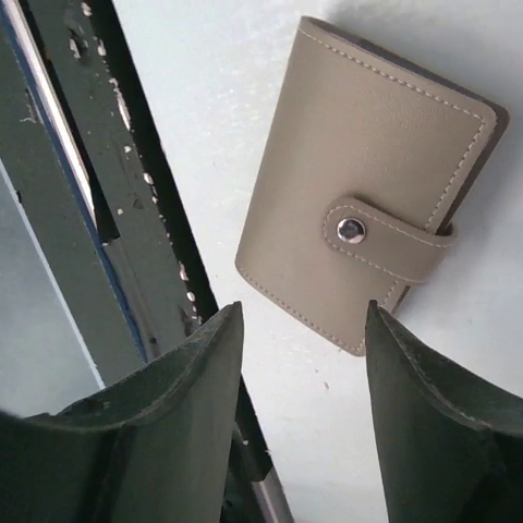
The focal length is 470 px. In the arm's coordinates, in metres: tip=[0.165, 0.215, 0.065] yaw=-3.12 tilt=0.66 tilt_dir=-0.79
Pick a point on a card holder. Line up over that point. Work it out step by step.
Card holder: at (382, 135)
Going straight down, the gripper lands at: (343, 276)
Offset right in the image ~ 0.011 m
Offset up in the image ~ 0.052 m
Image right, in the arm's axes = (cos(yaw), sin(yaw)) = (cos(-3.12), sin(-3.12)) = (-1.000, -0.022)
Image up, in the arm's axes = (-sin(yaw), cos(yaw)) = (0.022, -1.000)
Move = offset right * image right + offset up * image up = 0.011 * (-1.000, -0.022) + 0.052 * (0.022, -1.000) = (-0.010, -0.052) m
Target = tip + move = (0.165, 0.215) + (-0.010, -0.052) = (0.155, 0.163) m
Length of the move = sqrt((-0.010)**2 + (-0.052)**2) = 0.053 m
Already lined up (within 0.02 m)? 0.053 >= 0.02, so no
